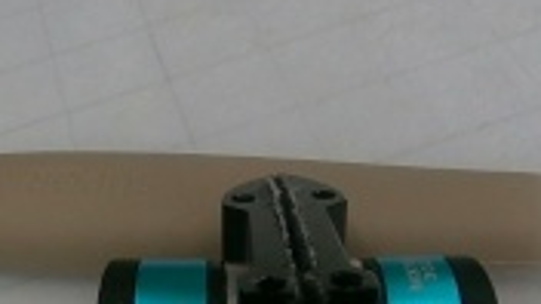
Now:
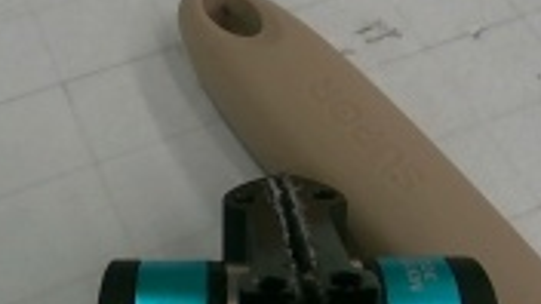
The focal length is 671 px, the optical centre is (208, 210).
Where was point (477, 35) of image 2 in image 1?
out of view
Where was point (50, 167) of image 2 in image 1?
out of view
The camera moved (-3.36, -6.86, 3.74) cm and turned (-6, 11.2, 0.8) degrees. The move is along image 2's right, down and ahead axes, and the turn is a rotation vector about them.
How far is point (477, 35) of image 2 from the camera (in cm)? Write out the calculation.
Same point in image 1: out of view, so can't triangulate
Estimated depth ≈ 13.8 cm
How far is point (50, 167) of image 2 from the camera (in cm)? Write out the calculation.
Same point in image 1: out of view, so can't triangulate
Estimated depth ≈ 12.0 cm
